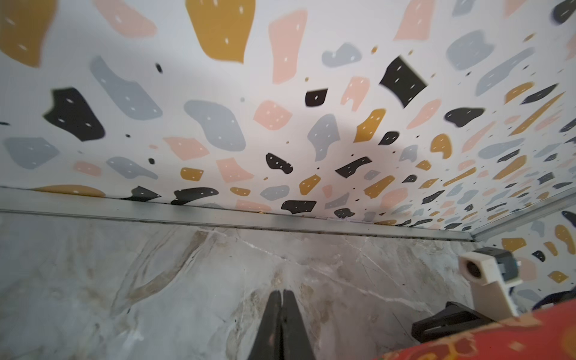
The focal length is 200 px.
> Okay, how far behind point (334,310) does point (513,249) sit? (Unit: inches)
12.8 in.
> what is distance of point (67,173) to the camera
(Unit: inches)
7.1 in.
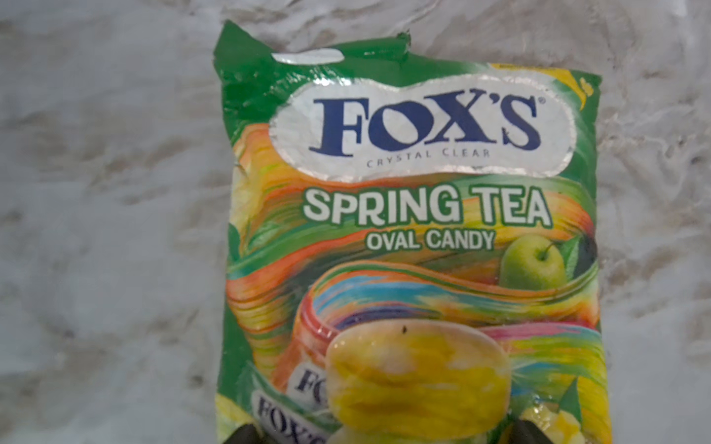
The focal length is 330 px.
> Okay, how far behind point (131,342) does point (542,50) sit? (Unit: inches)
0.8 in.
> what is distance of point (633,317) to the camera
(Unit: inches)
4.5 in.
